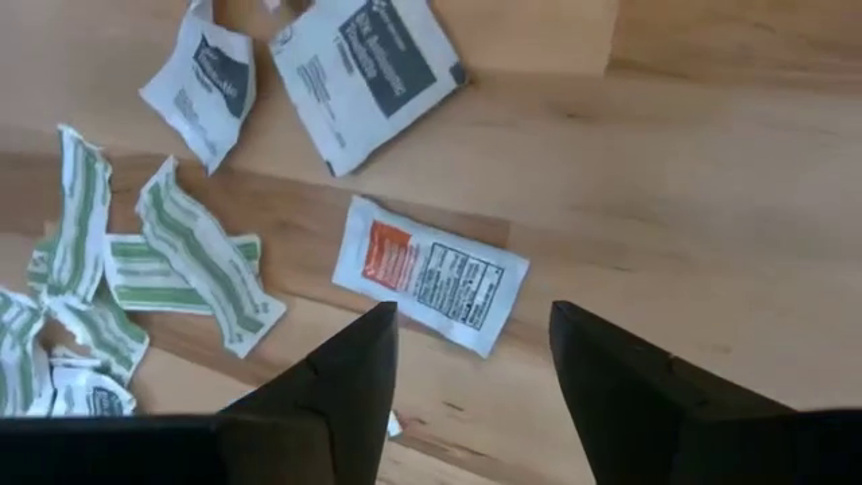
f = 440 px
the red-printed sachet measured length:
6 centimetres
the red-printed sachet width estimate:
3 centimetres
